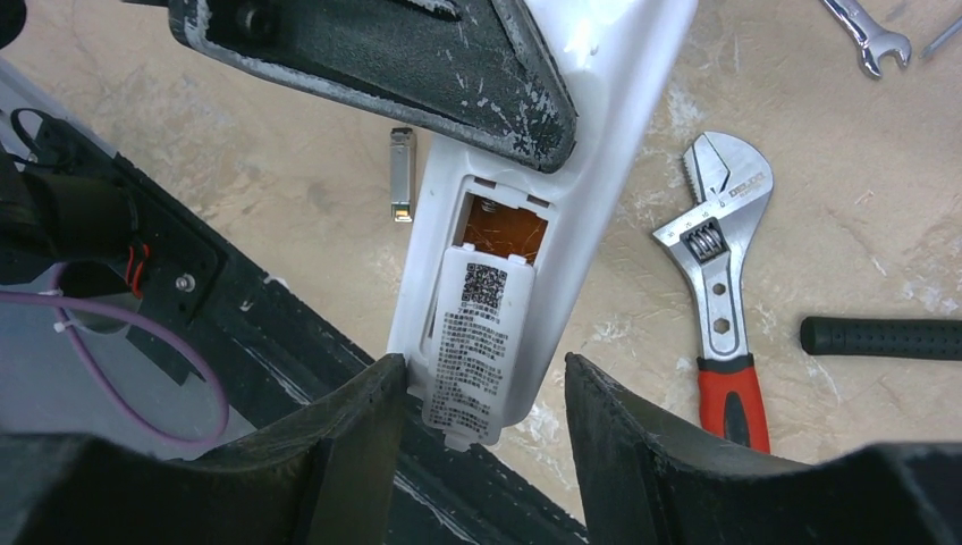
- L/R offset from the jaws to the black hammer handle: right by 0.201 m
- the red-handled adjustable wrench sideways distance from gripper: right by 0.133 m
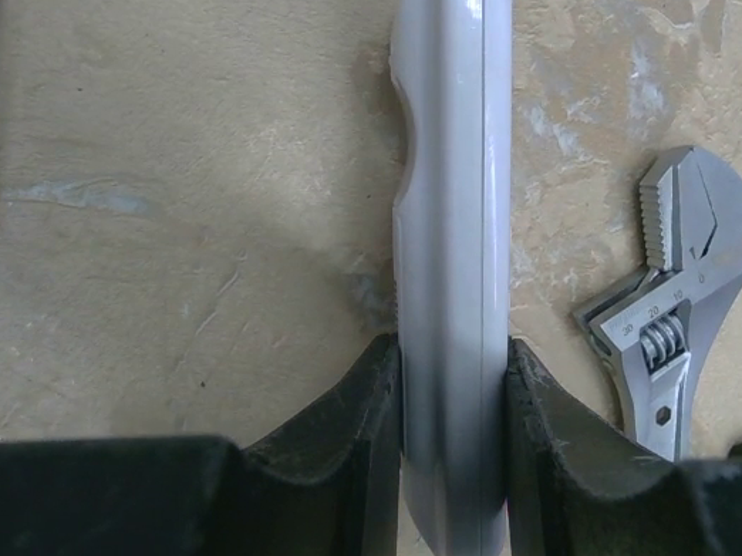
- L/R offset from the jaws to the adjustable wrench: right by 0.061 m
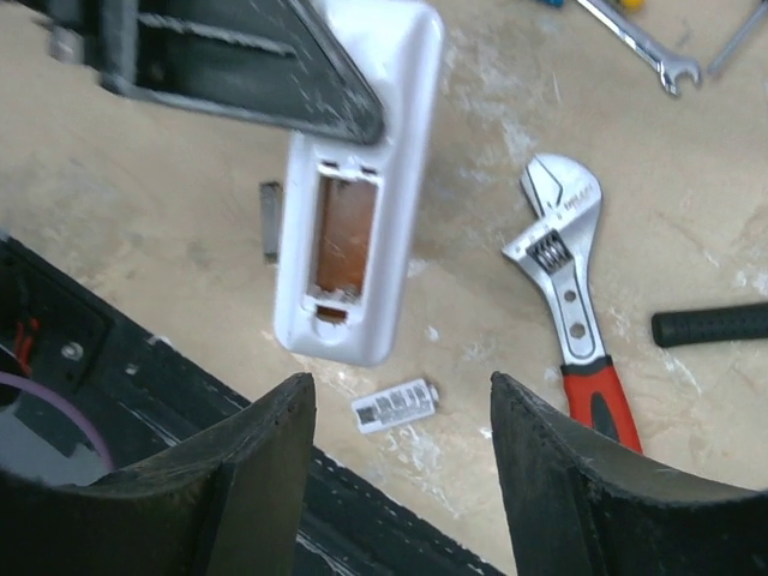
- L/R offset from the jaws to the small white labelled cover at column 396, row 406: left by 0.005 m
